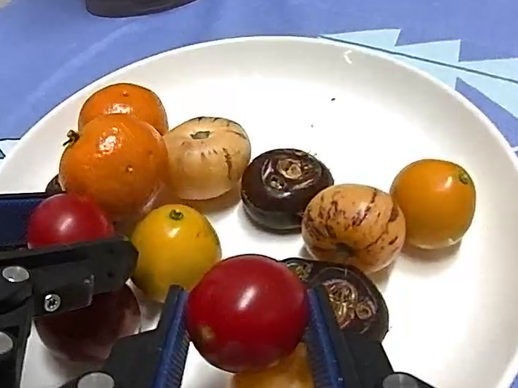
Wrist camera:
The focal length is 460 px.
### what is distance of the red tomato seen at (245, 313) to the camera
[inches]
Estimated at 4.0 in.

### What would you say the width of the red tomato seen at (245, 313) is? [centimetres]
Maybe 3.0 cm.

